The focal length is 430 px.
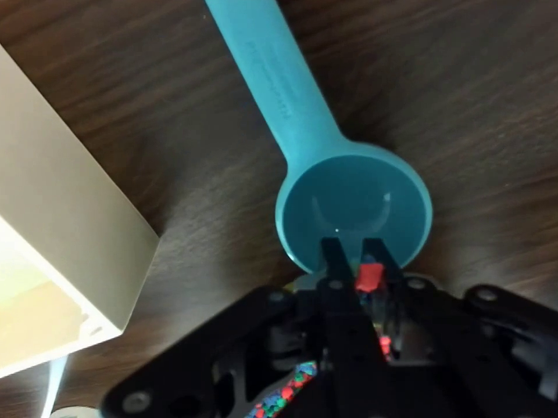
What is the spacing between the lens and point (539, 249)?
8.62 inches

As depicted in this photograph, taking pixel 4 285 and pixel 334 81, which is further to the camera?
pixel 4 285

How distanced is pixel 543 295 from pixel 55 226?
0.246 metres

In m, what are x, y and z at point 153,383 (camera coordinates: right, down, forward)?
(-0.026, 0.036, 0.087)

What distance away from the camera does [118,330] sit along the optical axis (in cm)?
16.7

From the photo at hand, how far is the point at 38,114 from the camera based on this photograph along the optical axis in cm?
17.2

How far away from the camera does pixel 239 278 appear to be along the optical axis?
23.5 centimetres

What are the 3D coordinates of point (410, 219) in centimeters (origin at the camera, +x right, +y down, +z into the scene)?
(5.4, 0.4, 17.3)

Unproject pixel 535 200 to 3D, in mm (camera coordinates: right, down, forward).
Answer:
(122, -4, 202)

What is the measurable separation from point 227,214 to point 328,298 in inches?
4.01

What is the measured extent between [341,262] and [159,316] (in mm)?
150

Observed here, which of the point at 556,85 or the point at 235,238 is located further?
the point at 235,238

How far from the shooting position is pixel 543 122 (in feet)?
0.594

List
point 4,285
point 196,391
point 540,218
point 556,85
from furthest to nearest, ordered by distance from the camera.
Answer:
point 4,285
point 540,218
point 556,85
point 196,391

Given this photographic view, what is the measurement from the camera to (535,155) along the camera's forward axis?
0.190m

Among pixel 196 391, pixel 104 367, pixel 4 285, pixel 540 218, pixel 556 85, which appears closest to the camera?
pixel 196 391

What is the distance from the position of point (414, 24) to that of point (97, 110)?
133mm

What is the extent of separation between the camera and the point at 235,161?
0.195 metres

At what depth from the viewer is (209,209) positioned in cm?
21.0

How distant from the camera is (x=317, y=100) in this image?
151mm

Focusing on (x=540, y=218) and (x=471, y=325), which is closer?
(x=471, y=325)

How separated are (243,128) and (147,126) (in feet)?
0.136
